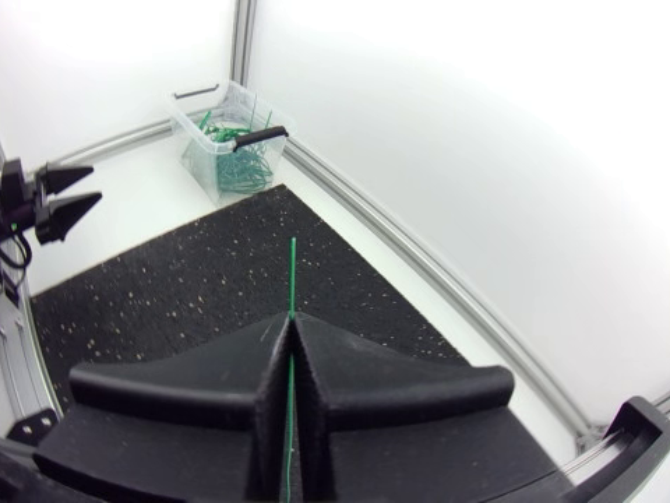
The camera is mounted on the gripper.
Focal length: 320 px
Point (207, 186) vs point (533, 185), which is nearer the lens?
Checking point (207, 186) against point (533, 185), the one with less depth is point (533, 185).
Need to know the nearer one: point (384, 229) or point (103, 281).
Of the two, point (384, 229) and point (103, 281), the one nearest the camera is point (103, 281).
How do point (92, 350) and point (236, 55) compare, which is closer to the camera?
Between point (92, 350) and point (236, 55), the lens is nearest to point (92, 350).
If I'm looking through this camera, how far away is point (486, 345)? A rough figure will do.
The depth of point (486, 345) is 57 centimetres.
Tell me the distance between point (533, 185) and point (384, 229). A rough figure will do.
Measured in 3D, the distance from point (533, 185) to point (384, 229) is 32 centimetres.
What's the length of the vector from point (207, 186) to point (92, 350)? A rough figure will do.
The estimated distance from point (92, 350) to point (207, 186) is 40 centimetres.
